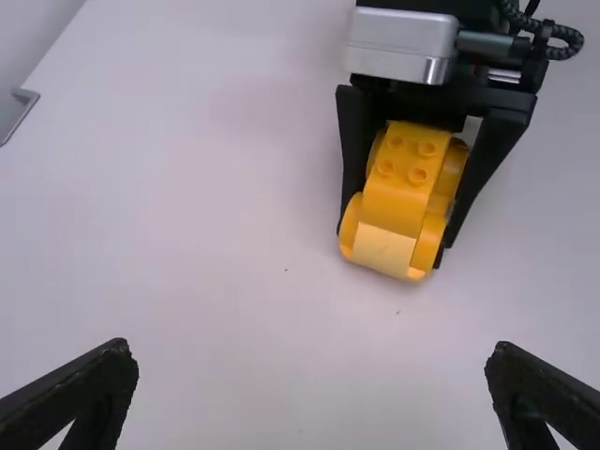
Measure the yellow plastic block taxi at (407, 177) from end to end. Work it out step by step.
Real span ≈ 8.3 cm
Edge pixels: (379, 272), (423, 126)
Span in pixels = √((423 − 379)² + (272 − 126)²) = 152 px
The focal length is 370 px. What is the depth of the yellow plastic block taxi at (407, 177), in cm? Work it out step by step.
Distance = focal length × real span / span in pixels = 370 × 8.3 / 152 = 20.2 cm
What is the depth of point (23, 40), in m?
0.370
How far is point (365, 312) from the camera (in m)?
0.224
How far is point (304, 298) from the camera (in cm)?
23.3
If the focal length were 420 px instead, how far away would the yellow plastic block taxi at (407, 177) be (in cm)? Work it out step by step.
Distance = focal length × real span / span in pixels = 420 × 8.3 / 152 = 22.9 cm
